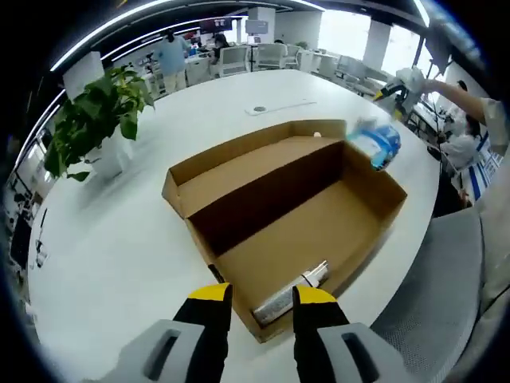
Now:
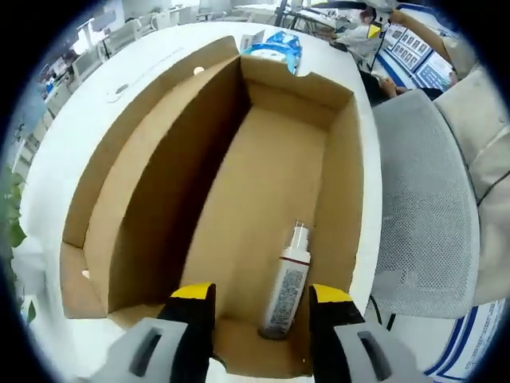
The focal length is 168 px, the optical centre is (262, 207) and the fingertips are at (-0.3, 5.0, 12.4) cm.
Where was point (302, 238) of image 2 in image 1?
[320, 272]
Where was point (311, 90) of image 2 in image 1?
[381, 185]
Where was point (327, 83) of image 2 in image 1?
[393, 184]
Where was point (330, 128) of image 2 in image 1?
[383, 218]
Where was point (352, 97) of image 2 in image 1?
[404, 200]
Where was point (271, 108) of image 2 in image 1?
[350, 187]
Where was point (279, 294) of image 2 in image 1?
[280, 296]
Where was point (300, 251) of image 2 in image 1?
[314, 278]
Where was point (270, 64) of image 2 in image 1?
[361, 155]
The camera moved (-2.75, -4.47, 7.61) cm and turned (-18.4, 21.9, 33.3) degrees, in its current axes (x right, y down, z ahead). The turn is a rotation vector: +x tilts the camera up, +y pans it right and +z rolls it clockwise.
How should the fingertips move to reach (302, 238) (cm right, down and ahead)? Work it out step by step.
In image 1: (320, 272)
Lens distortion: small
With the camera's turn undone = (320, 272) rotated by (18.4, -21.9, -33.3) degrees = (264, 195)
Shift in y = 195 − 238 = -43 px
Pixels from centre = 195 − 207 = -12 px
Depth = (focal length × move down − pixels from centre × move ahead) / shift = (168 × (-4.47) − (-12) × 7.61) / (-43) = (-750.96 − (-91.32)) / (-43) = -659.64 / (-43) = 15.3 cm
Right of the camera = (x − centre x) × depth / focal length = (302 − 262) × 15.3 / 168 = 3.6 cm
Down from the camera = (y − centre y) × depth / focal length = (238 − 207) × 15.3 / 168 = 2.8 cm
Offset = (right, down, depth) − fingertips = (3.6, 2.8, 15.3) − (-0.3, 5.0, 12.4) = (3.9, -2.2, 2.9) cm
Between the fingers? no
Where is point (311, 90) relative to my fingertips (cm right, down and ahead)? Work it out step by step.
In image 1: (381, 185)
Lens distortion: too large to triangulate
Estimated depth ≈ 17.0 cm
Right of the camera ≈ 6.3 cm
Down from the camera ≈ -15.0 cm
Offset = (right, down, depth) − fingertips = (6.3, -15.0, 17.0) − (-0.3, 5.0, 12.4) = (6.6, -20.0, 4.6) cm
Between the fingers? no
